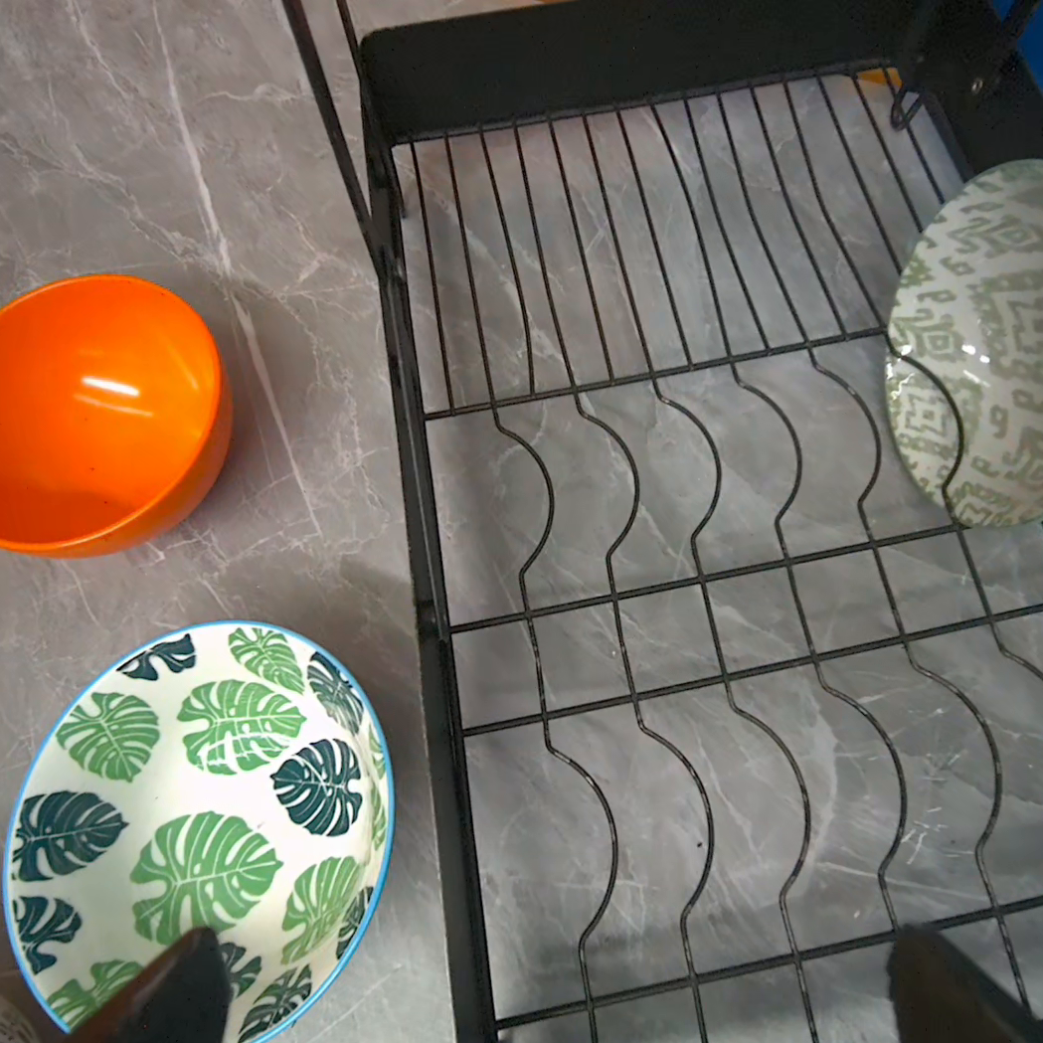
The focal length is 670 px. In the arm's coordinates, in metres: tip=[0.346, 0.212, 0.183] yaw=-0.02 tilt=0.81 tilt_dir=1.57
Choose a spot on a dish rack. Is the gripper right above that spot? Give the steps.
Dish rack: pixel (801, 718)
Spot straight below the gripper: (573, 889)
Gap right in the image ~ 0.092 m
Gap up in the image ~ 0.060 m
Image right, in the arm's axes = (cos(yaw), sin(yaw)) = (cos(-0.02), sin(-0.02)) = (1.000, -0.020)
Image up, in the arm's axes = (-sin(yaw), cos(yaw)) = (0.020, 1.000)
Move = gap right * image right + gap up * image up = 0.092 * (1.000, -0.020) + 0.060 * (0.020, 1.000) = (0.093, 0.058) m
Goal = tip + move = (0.346, 0.212) + (0.093, 0.058) = (0.439, 0.270) m
Distance to move = sqrt(0.093**2 + 0.058**2) = 0.110 m
Lined up (within 0.02 m)? 0.110 >= 0.02, so no
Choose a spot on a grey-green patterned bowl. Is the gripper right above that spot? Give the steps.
Grey-green patterned bowl: pixel (205, 805)
Spot straight below the gripper: (573, 889)
Gap right in the image ~ -0.139 m
Gap up in the image ~ 0.027 m
Image right, in the arm's axes = (cos(yaw), sin(yaw)) = (cos(-0.02), sin(-0.02)) = (1.000, -0.020)
Image up, in the arm's axes = (-sin(yaw), cos(yaw)) = (0.020, 1.000)
Move = gap right * image right + gap up * image up = -0.139 * (1.000, -0.020) + 0.027 * (0.020, 1.000) = (-0.138, 0.030) m
Goal = tip + move = (0.346, 0.212) + (-0.138, 0.030) = (0.208, 0.242) m
Distance to move = sqrt((-0.138)**2 + 0.030**2) = 0.141 m
Lined up (within 0.02 m)? 0.141 >= 0.02, so no
